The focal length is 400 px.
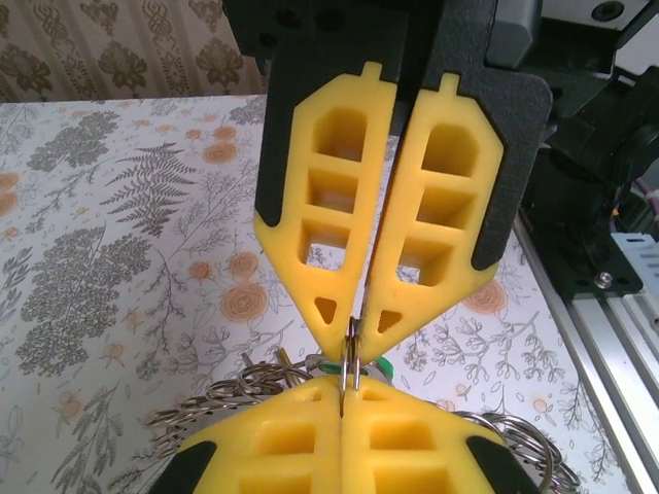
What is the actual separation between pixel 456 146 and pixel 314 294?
4.5 cm

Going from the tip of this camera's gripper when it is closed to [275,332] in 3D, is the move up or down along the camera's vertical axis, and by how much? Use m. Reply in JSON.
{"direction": "down", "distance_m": 0.034}

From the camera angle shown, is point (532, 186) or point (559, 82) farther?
point (532, 186)

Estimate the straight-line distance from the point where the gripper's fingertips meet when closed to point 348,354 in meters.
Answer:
0.011

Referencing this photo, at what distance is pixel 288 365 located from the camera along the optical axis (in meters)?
0.292

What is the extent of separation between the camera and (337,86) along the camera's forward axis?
0.083 metres

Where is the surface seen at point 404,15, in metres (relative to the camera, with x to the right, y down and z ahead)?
(0.015, -0.048, 0.082)

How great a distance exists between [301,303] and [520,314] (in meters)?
0.292

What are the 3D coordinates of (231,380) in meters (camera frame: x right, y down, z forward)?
(-0.074, 0.097, 0.292)

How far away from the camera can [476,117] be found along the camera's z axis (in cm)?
8.1

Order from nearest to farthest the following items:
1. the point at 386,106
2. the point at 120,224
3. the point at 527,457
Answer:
the point at 386,106 → the point at 527,457 → the point at 120,224

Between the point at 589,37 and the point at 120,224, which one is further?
the point at 120,224

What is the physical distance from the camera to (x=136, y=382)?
0.294 m

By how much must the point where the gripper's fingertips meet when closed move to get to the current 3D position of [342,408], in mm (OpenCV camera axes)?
(0, -4, -19)

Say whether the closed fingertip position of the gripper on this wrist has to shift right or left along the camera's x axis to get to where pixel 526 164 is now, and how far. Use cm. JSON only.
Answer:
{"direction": "right", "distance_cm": 3.8}

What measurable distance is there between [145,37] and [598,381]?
2.146 ft

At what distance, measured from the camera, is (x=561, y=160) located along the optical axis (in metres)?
0.337

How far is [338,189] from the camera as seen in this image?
0.300ft

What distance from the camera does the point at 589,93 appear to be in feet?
0.341

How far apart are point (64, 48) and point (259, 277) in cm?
48.4

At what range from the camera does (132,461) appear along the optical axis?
260 millimetres

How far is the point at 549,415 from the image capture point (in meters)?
0.276

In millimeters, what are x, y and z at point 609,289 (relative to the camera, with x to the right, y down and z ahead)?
(232, 35, 334)

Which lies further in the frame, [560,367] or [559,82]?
[560,367]

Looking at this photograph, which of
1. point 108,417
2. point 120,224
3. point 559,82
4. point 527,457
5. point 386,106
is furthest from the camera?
point 120,224

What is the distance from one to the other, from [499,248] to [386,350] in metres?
0.034

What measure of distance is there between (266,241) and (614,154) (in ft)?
1.009
